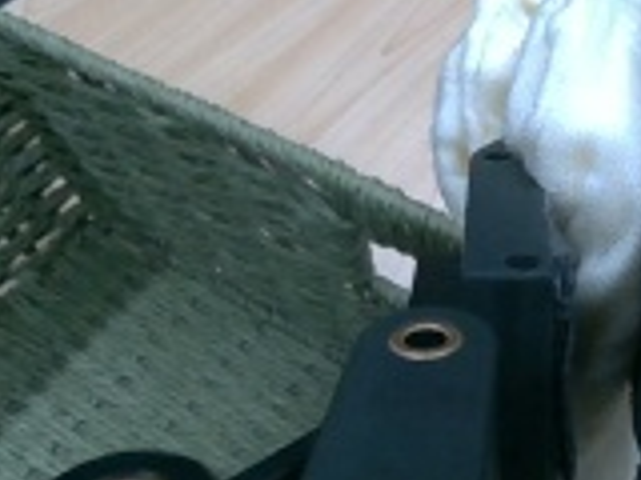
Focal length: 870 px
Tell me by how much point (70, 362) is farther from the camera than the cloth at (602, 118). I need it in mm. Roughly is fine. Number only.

232

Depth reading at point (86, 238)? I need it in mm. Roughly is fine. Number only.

359

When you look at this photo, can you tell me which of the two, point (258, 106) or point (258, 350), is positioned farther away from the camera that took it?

point (258, 106)

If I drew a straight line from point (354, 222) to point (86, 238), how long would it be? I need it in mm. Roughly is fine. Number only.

177

